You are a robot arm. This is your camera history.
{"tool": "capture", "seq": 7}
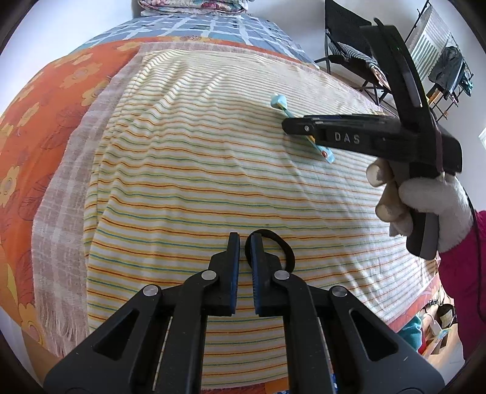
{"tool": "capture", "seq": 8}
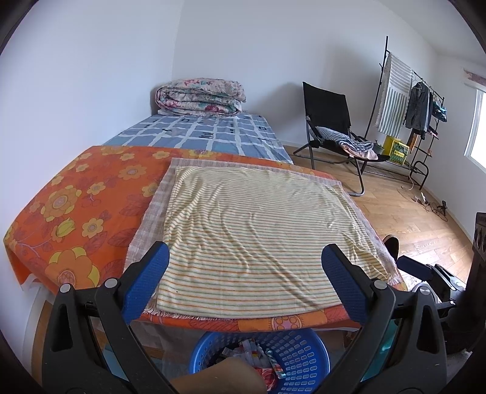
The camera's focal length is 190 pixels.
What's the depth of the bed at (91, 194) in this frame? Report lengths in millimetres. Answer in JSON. {"answer_mm": 415}
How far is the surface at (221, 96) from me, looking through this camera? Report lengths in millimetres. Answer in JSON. {"answer_mm": 1342}
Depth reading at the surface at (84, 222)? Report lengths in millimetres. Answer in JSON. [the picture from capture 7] {"answer_mm": 102}
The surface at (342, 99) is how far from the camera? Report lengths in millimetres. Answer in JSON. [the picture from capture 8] {"answer_mm": 1647}
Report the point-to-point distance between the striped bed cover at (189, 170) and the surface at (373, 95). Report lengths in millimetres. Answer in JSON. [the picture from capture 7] {"answer_mm": 2066}
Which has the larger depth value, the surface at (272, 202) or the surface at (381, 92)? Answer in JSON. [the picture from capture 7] {"answer": "surface at (381, 92)"}
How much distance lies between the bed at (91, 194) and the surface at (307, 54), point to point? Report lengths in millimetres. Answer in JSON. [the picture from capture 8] {"answer_mm": 2129}
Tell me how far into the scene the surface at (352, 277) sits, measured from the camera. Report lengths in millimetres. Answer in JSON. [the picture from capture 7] {"answer_mm": 143}
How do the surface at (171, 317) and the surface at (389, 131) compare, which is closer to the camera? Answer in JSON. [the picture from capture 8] {"answer": "surface at (171, 317)"}
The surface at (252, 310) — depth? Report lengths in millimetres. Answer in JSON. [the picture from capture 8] {"answer_mm": 261}
